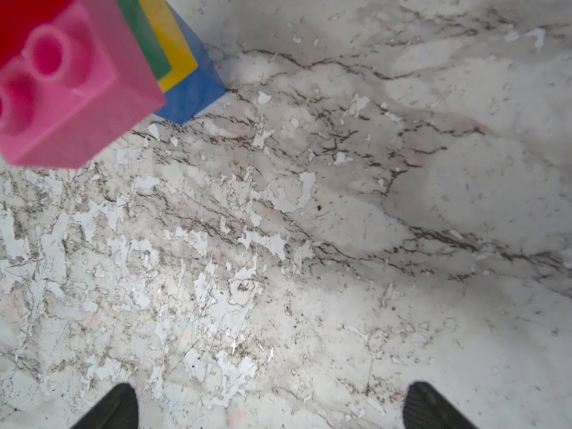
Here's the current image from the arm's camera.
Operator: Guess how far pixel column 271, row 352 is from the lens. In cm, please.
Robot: Maybe 17.5cm.
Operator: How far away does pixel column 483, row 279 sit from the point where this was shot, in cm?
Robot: I'd say 15.9cm.
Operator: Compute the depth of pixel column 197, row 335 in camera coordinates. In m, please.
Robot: It's about 0.181m away.
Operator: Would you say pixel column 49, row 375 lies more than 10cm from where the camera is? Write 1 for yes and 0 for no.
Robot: 1
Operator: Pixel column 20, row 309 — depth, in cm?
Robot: It's 19.9cm away.
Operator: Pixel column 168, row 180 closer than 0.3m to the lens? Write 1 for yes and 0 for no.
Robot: 1
